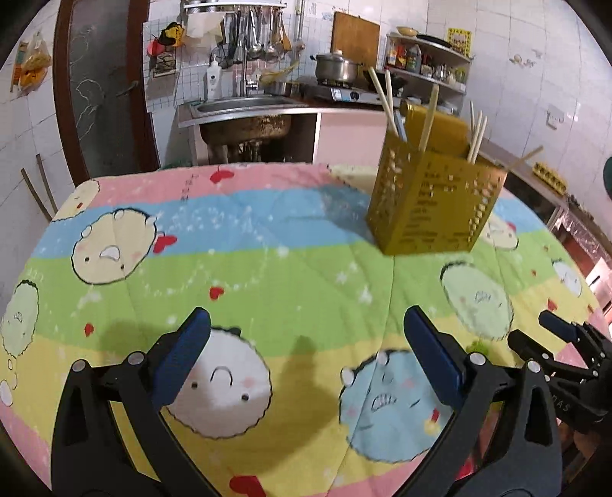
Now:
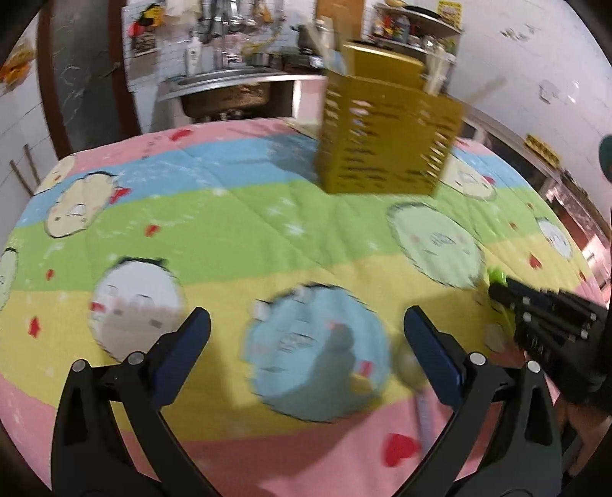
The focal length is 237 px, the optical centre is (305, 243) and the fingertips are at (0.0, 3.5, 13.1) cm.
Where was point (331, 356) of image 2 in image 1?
[409, 409]
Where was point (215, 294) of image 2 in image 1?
[302, 365]
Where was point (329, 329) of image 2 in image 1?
[405, 387]
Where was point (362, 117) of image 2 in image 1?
[424, 188]
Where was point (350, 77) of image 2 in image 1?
[418, 151]
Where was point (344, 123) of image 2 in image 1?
[407, 194]
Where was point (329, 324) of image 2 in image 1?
[406, 383]
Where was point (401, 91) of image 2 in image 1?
[459, 164]
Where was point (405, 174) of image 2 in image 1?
[451, 236]
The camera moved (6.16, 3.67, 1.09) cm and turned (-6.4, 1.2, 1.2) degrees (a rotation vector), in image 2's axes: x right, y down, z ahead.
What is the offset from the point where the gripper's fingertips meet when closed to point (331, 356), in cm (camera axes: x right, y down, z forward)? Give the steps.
Match in image 1: (409, 409)
Lens distortion: too large to triangulate
Depth by eye ≈ 13.7 cm
Right of the camera ≈ 1.6 cm
Down from the camera ≈ 7.1 cm
From the fingertips = (right, down, depth) - fingertips = (1.6, 7.1, 13.7) - (0.0, 3.5, 13.1) = (1.6, 3.6, 0.6) cm
Is that point where the fingertips would close? no
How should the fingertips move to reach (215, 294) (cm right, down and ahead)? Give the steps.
Match in image 1: (302, 365)
Lens distortion: too large to triangulate
Depth by eye ≈ 16.0 cm
Right of the camera ≈ -6.6 cm
Down from the camera ≈ 3.7 cm
From the fingertips = (right, down, depth) - fingertips = (-6.6, 3.7, 16.0) - (0.0, 3.5, 13.1) = (-6.6, 0.2, 2.9) cm
Is that point where the fingertips would close? no
